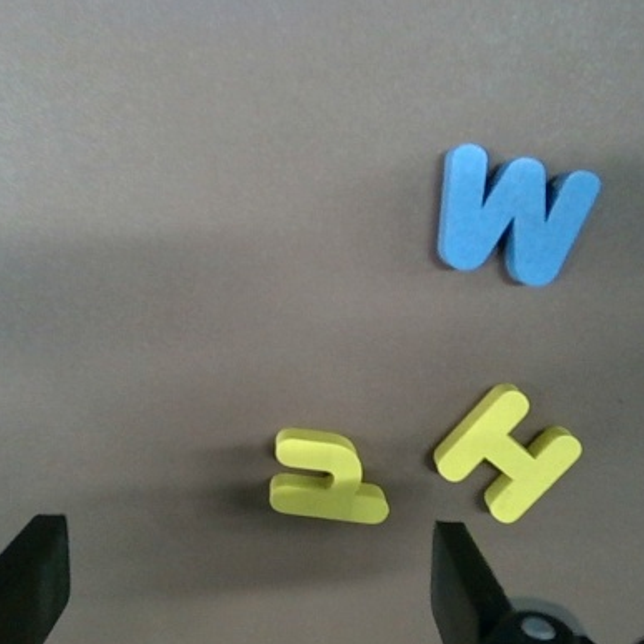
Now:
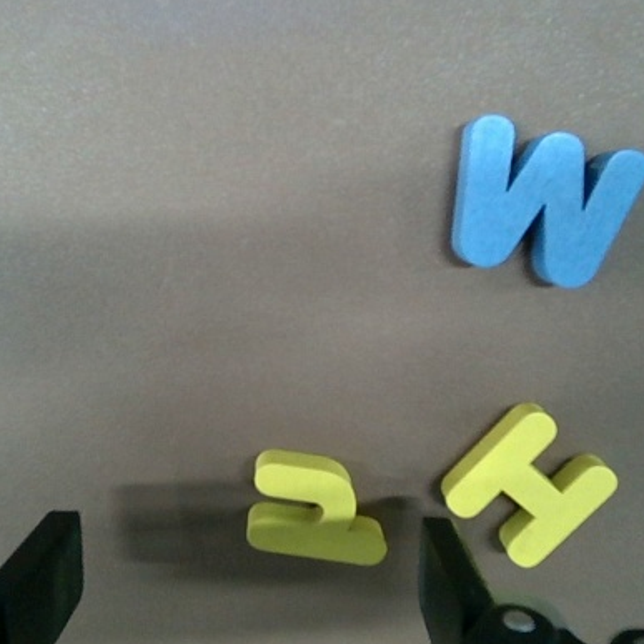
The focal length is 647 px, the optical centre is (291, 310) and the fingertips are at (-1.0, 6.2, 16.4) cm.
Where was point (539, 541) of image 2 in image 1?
[517, 500]
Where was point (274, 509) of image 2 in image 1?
[292, 478]
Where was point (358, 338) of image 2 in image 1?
[361, 332]
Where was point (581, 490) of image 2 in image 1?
[551, 456]
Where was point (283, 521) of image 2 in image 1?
[300, 488]
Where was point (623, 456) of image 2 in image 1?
[586, 427]
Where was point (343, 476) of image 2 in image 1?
[350, 449]
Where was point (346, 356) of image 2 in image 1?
[351, 347]
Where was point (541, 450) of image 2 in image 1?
[517, 423]
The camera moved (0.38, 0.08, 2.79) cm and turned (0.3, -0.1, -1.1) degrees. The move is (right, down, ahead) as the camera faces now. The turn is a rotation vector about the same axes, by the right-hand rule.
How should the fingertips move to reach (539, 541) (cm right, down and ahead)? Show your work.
Match in image 1: (517, 500)
Lens distortion: small
With the camera's turn undone = (517, 500) rotated by (-0.3, 0.1, 1.1) degrees = (515, 508)
Disparity in y = 508 - 541 = -33 px
Pixels from centre = 508 - 310 = 198 px
Depth = (focal length * move down - pixels from centre * move ahead) / disparity = (647 * 0.08 - 198 * 2.79) / (-33) = (51.76 - 552.42) / (-33) = -500.66 / (-33) = 15.2 cm
Right of the camera = (x - centre x) * depth / focal length = (539 - 291) * 15.2 / 647 = 5.8 cm
Down from the camera = (y - centre y) * depth / focal length = (541 - 310) * 15.2 / 647 = 5.4 cm
Offset = (right, down, depth) - fingertips = (5.8, 5.4, 15.2) - (-1.0, 6.2, 16.4) = (6.8, -0.8, -1.2) cm
Between the fingers? no
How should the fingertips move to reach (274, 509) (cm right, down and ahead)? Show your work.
Match in image 1: (292, 478)
Lens distortion: small
With the camera's turn undone = (292, 478) rotated by (-0.3, 0.1, 1.1) degrees = (290, 482)
Disparity in y = 482 - 509 = -27 px
Pixels from centre = 482 - 310 = 172 px
Depth = (focal length * move down - pixels from centre * move ahead) / disparity = (647 * 0.08 - 172 * 2.79) / (-27) = (51.76 - 479.88) / (-27) = -428.12 / (-27) = 15.9 cm
Right of the camera = (x - centre x) * depth / focal length = (274 - 291) * 15.9 / 647 = -0.4 cm
Down from the camera = (y - centre y) * depth / focal length = (509 - 310) * 15.9 / 647 = 4.9 cm
Offset = (right, down, depth) - fingertips = (-0.4, 4.9, 15.9) - (-1.0, 6.2, 16.4) = (0.6, -1.3, -0.5) cm
Between the fingers? maybe
